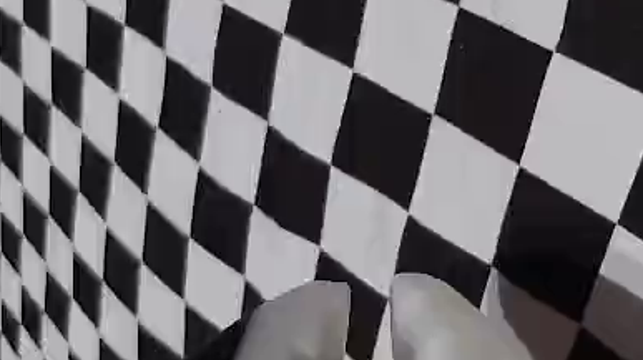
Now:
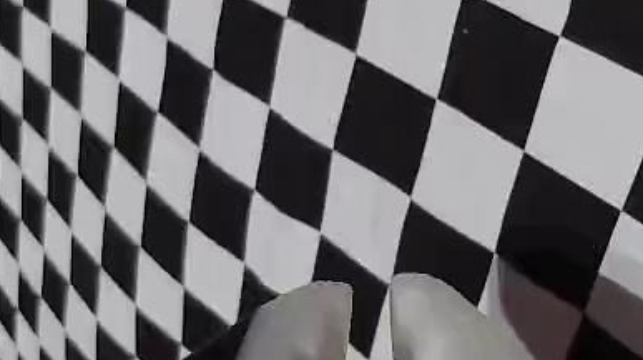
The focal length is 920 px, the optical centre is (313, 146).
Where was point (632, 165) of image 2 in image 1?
[627, 178]
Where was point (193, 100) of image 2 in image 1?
[192, 116]
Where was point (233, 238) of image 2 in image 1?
[233, 252]
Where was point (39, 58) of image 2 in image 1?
[39, 74]
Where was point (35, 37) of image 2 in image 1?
[35, 53]
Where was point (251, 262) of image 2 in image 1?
[251, 277]
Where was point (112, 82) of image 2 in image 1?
[112, 98]
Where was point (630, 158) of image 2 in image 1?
[625, 172]
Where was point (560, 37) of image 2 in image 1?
[554, 52]
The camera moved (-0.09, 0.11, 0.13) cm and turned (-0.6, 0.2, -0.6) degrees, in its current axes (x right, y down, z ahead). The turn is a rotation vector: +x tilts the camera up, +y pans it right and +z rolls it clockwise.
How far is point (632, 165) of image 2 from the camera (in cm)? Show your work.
In image 1: (627, 178)
Lens distortion: too large to triangulate
Depth ~ 13.0 cm
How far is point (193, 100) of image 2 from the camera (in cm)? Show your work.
In image 1: (192, 116)
Lens distortion: small
With the camera's turn undone = (192, 116) rotated by (0.6, -0.2, 0.6) degrees = (189, 105)
Parallax in y = 105 - 100 = 5 px, too small to triangulate
Depth ~ 21.1 cm
